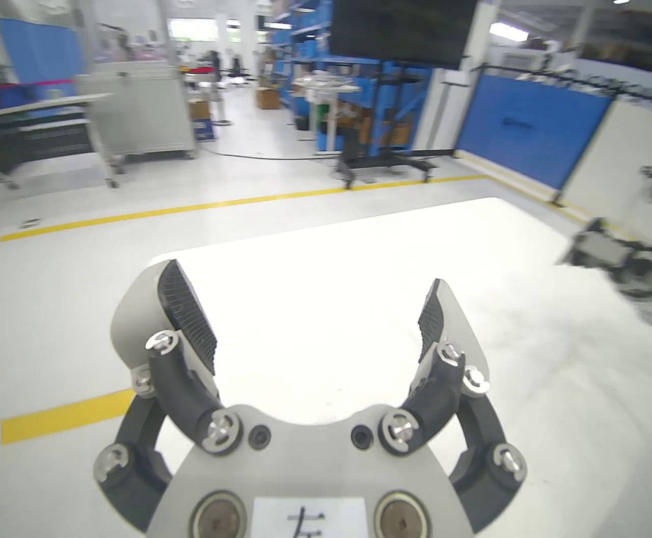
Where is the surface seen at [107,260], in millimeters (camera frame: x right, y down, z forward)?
(-1275, -60, 1429)

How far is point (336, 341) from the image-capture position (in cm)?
35.1

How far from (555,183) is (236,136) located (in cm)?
391.0

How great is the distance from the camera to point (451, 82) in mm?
2284

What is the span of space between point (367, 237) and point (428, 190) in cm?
228.2

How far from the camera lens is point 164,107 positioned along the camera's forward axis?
2.434 metres

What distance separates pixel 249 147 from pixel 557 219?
3.476 meters

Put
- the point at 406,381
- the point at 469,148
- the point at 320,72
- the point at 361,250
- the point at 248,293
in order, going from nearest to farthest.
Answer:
1. the point at 406,381
2. the point at 248,293
3. the point at 361,250
4. the point at 320,72
5. the point at 469,148

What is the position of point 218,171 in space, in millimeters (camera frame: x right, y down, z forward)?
(-1018, -1020, 2494)

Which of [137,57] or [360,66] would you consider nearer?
[137,57]

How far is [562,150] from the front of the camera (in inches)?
89.45

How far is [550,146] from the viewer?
92.60 inches

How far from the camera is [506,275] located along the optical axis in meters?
0.485

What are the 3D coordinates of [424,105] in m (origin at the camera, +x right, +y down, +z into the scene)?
(1.194, -1.837, 2.635)

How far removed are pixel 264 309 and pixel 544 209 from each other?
124.35 inches

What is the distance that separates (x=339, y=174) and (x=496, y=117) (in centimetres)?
201.5

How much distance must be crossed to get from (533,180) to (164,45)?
409.2 cm

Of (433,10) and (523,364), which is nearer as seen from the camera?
(523,364)

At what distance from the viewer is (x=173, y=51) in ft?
7.203

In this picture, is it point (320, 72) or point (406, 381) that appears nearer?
point (406, 381)

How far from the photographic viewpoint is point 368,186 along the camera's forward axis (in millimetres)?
2442

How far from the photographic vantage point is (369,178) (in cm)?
258.7

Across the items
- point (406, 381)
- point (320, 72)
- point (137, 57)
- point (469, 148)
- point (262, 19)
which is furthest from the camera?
point (262, 19)
